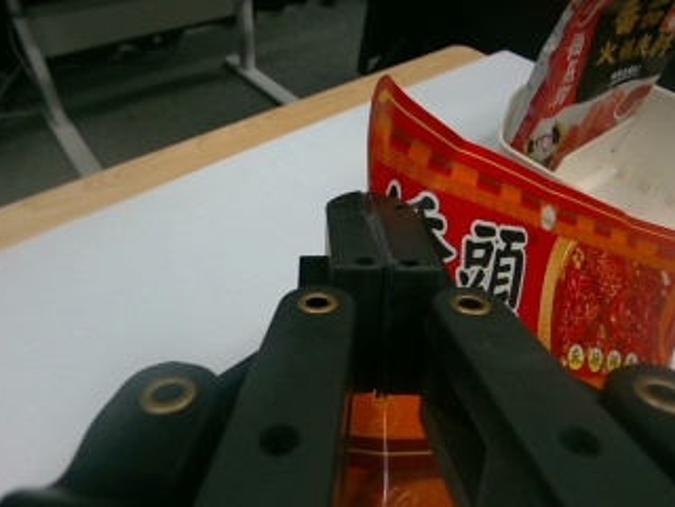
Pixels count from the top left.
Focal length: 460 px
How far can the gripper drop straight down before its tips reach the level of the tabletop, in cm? 19.5
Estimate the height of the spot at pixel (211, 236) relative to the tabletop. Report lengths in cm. 0.0
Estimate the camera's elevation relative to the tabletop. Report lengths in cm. 26.9
